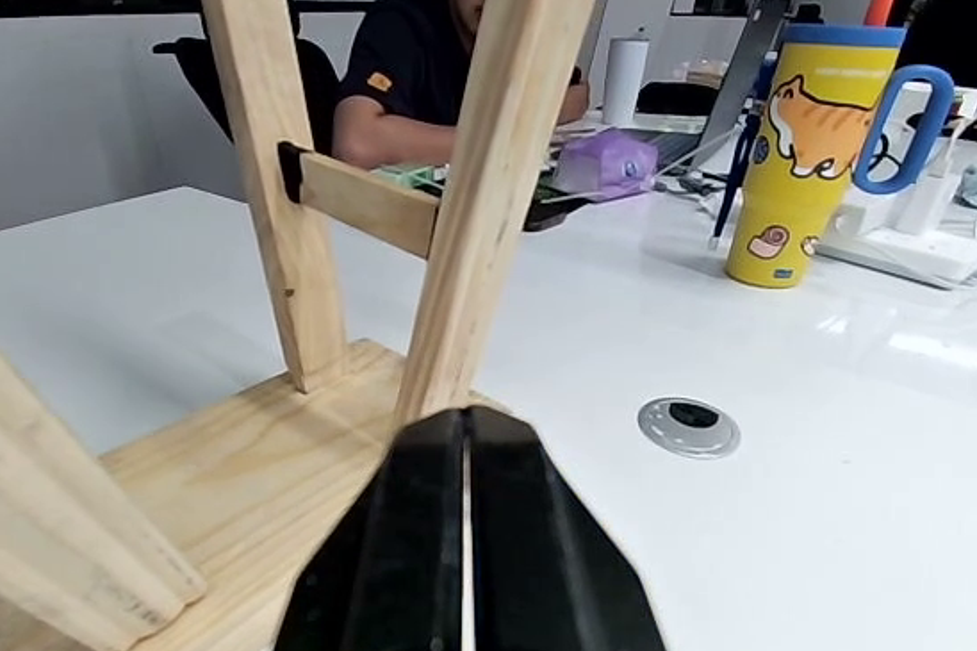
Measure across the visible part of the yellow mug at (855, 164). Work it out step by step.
Actual size ≈ 13.5 cm
Edges: (757, 137), (913, 181)
Size in pixels = √((913 - 757)² + (181 - 137)²) = 162 px
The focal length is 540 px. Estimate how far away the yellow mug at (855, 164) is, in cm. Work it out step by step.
Distance = focal length × actual size / size in pixels = 540 × 13.5 / 162 = 45.0 cm
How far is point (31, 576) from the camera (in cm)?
14.0
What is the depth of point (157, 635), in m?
0.188
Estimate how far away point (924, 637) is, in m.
0.218
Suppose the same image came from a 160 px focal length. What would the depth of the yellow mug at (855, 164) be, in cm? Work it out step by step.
Distance = focal length × actual size / size in pixels = 160 × 13.5 / 162 = 13.3 cm
